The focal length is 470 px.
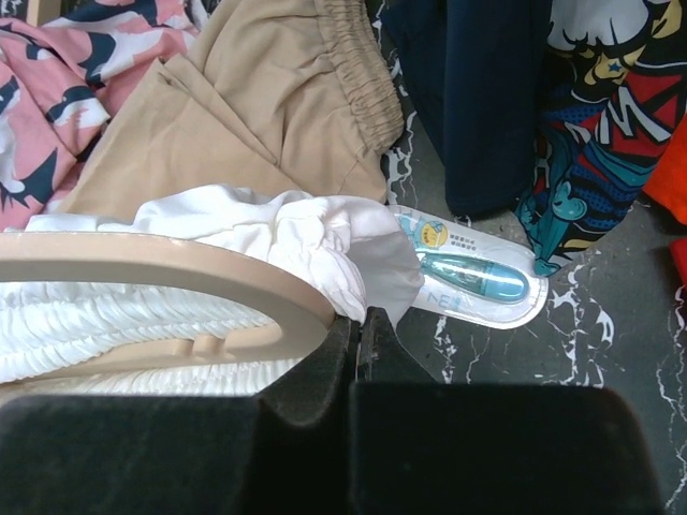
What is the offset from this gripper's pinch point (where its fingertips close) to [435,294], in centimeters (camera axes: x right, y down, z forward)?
(7.0, 1.1, 23.0)

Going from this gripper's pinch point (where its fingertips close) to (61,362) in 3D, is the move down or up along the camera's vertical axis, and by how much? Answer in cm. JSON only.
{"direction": "down", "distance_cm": 2.0}

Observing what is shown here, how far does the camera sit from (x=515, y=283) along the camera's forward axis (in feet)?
1.15

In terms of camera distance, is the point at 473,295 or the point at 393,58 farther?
the point at 393,58

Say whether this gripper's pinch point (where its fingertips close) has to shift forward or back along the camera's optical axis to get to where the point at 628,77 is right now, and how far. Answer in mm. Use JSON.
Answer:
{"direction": "forward", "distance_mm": 34}

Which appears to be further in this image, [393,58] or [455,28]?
[393,58]

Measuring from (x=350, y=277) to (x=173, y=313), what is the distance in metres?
0.07

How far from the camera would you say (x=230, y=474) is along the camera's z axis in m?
0.04

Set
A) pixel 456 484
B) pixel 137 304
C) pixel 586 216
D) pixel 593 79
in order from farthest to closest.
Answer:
pixel 586 216
pixel 593 79
pixel 137 304
pixel 456 484

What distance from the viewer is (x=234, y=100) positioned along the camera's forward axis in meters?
0.40

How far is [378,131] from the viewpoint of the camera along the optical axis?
14.80 inches

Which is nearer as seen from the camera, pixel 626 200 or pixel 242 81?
pixel 626 200

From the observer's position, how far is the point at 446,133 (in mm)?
290

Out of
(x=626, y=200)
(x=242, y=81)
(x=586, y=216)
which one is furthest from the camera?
(x=242, y=81)

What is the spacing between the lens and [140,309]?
167mm

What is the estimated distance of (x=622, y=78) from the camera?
0.19m

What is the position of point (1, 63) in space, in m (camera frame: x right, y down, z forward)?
(-0.297, -0.169, 0.436)

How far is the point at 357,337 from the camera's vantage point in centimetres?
11.6

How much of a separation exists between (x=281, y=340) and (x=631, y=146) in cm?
19.2

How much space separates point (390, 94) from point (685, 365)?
12.26 inches

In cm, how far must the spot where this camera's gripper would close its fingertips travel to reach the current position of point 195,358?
6.7

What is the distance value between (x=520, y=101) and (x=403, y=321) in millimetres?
204

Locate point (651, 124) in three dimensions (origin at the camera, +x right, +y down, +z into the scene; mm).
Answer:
(138, -59, 195)

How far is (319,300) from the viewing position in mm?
132

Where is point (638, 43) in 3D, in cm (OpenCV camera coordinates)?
(11.7, -8.5, 17.3)

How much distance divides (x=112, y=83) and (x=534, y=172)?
39.8 cm

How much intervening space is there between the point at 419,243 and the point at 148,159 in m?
0.24
